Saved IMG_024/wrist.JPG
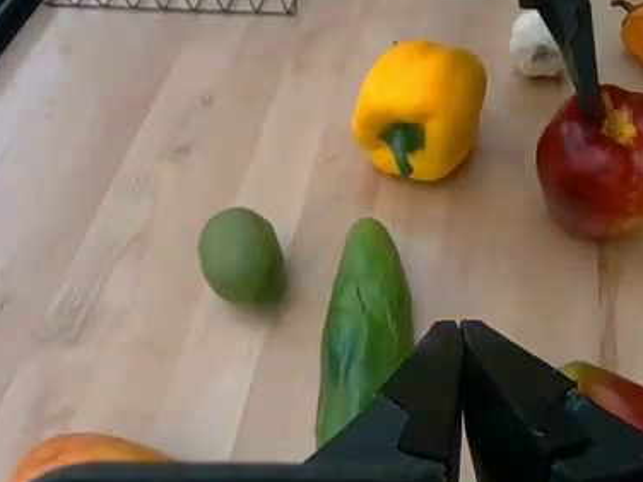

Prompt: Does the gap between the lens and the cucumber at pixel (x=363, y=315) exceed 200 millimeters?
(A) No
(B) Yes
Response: (B) Yes

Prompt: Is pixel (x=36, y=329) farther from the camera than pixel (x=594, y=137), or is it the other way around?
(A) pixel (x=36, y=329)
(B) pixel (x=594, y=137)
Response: (A) pixel (x=36, y=329)

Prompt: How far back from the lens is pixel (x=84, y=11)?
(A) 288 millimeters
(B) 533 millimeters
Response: (B) 533 millimeters

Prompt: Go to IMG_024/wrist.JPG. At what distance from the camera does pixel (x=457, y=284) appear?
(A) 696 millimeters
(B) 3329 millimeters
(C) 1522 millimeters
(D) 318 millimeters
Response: (D) 318 millimeters

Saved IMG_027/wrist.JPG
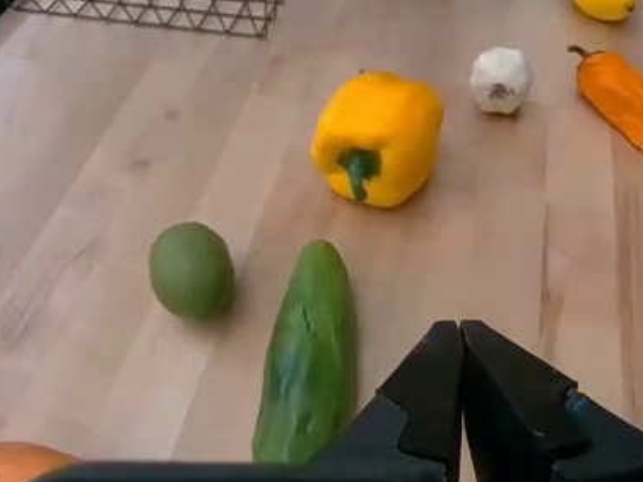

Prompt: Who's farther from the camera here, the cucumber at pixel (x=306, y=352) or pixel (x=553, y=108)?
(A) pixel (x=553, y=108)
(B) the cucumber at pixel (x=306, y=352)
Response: (A) pixel (x=553, y=108)

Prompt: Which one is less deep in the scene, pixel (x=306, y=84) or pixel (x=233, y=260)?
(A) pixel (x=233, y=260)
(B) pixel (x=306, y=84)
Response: (A) pixel (x=233, y=260)

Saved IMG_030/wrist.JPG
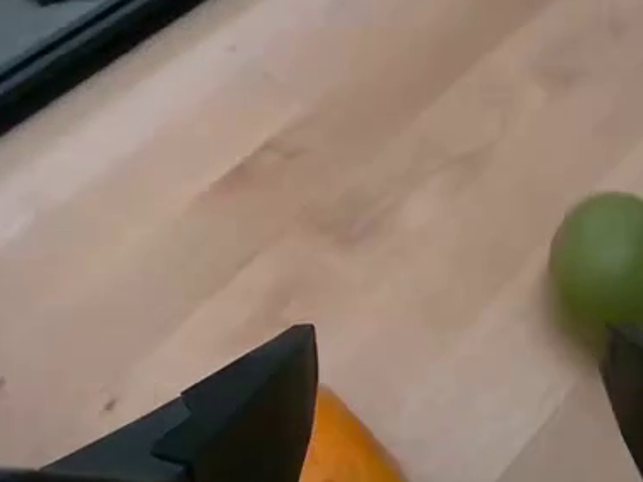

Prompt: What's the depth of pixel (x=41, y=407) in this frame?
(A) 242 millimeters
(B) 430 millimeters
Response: (A) 242 millimeters

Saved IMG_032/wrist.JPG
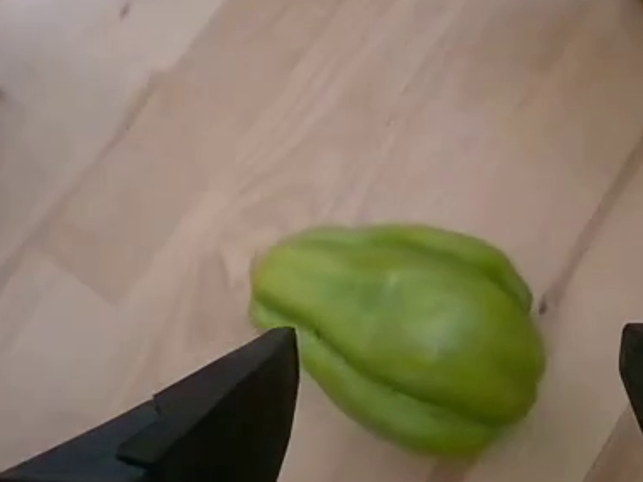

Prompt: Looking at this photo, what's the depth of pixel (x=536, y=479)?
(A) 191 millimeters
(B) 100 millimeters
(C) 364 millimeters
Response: (A) 191 millimeters

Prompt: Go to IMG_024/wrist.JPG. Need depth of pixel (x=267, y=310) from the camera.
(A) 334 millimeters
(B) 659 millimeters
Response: (A) 334 millimeters

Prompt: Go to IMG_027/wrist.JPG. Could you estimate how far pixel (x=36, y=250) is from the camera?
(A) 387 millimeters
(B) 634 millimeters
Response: (A) 387 millimeters

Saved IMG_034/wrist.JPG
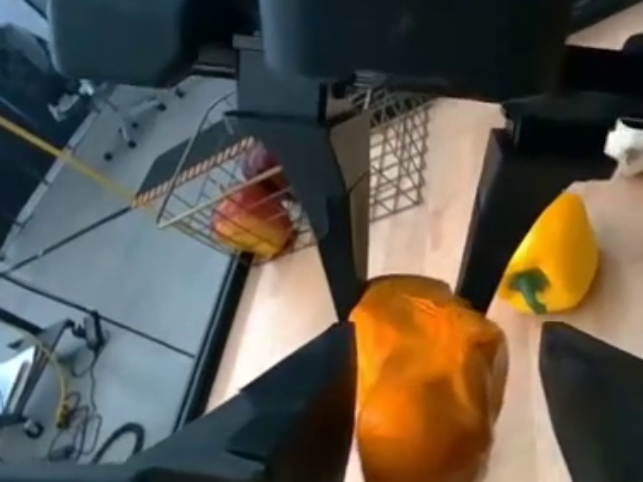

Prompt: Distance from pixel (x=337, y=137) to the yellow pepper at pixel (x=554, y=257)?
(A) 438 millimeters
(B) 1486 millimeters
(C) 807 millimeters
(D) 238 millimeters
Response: (D) 238 millimeters

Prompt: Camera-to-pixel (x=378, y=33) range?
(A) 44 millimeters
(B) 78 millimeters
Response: (B) 78 millimeters

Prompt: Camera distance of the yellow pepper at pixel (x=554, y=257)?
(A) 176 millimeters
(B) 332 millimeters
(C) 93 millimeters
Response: (B) 332 millimeters

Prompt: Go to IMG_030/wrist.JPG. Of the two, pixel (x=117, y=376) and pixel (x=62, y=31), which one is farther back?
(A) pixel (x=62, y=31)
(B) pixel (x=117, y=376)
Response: (A) pixel (x=62, y=31)

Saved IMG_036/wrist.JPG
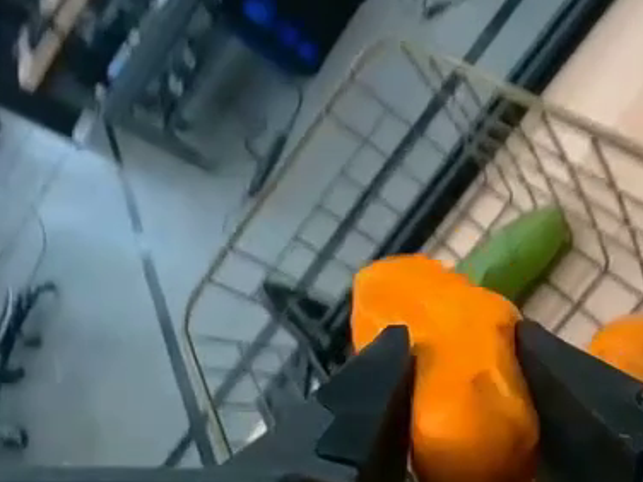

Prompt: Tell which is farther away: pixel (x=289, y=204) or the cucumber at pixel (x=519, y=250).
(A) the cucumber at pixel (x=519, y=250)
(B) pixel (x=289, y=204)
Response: (B) pixel (x=289, y=204)

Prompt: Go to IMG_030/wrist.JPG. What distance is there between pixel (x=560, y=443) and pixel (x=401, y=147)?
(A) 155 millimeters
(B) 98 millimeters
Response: (A) 155 millimeters

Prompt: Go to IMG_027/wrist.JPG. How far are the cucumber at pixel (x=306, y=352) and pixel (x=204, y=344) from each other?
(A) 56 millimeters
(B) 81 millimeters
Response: (B) 81 millimeters

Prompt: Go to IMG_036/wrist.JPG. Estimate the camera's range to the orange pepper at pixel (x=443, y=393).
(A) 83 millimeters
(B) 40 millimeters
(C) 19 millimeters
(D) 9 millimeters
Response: (A) 83 millimeters

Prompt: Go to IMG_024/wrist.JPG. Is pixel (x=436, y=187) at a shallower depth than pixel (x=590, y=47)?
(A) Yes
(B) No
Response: (B) No

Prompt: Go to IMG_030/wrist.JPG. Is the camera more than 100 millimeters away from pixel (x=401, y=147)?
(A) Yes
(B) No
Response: (A) Yes

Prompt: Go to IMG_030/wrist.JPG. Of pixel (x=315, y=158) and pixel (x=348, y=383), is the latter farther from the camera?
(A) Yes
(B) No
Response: (B) No

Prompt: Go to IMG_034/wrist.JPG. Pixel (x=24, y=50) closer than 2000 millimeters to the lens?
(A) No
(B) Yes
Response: (A) No

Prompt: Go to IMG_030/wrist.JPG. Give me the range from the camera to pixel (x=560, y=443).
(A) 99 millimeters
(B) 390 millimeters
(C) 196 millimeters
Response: (C) 196 millimeters

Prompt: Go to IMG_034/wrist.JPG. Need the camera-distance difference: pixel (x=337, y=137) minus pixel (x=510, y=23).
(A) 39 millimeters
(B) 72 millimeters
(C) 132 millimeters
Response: (B) 72 millimeters

